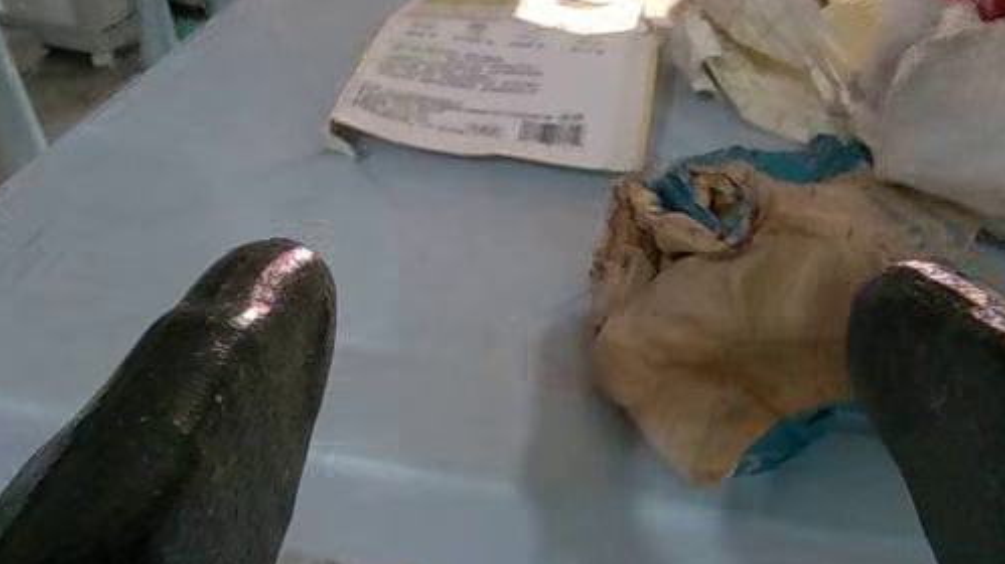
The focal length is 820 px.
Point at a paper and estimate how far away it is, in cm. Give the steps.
Position in the image: (534, 69)
Edges: (367, 51), (653, 83)
Span in the image = sqrt((653 - 367)**2 + (83 - 51)**2) = 288 px
Physical span ~ 10.5 cm
Depth = focal length * physical span / span in the image = 820 * 10.5 / 288 = 29.9 cm
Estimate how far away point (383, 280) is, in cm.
22.6
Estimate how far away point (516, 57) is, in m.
0.302
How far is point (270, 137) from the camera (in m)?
0.282
